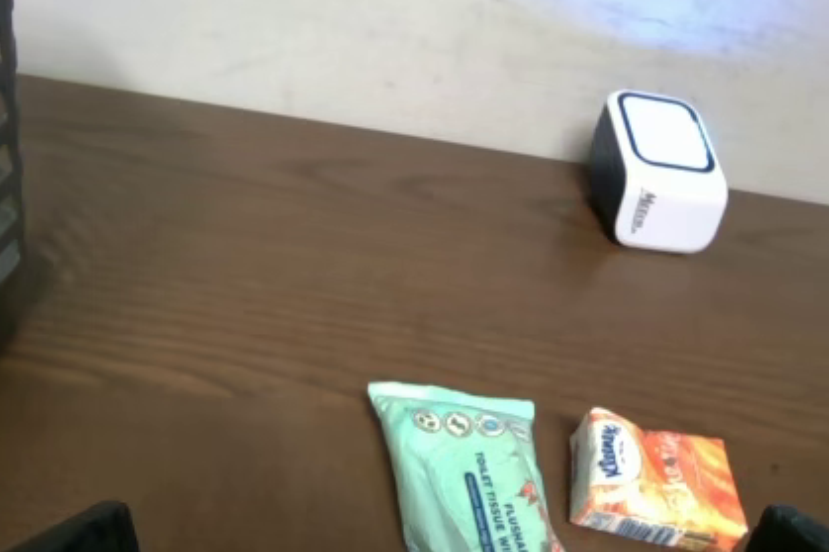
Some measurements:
Suppose two copies of the orange packet at (655, 489) slid sideways at the same speed in opposite directions. Which way, left or right, is the one that exits the photo last going?
A: right
B: left
B: left

Would tapping the orange packet at (655, 489) from the right move it closer to the middle of the image?
A: no
B: yes
B: yes

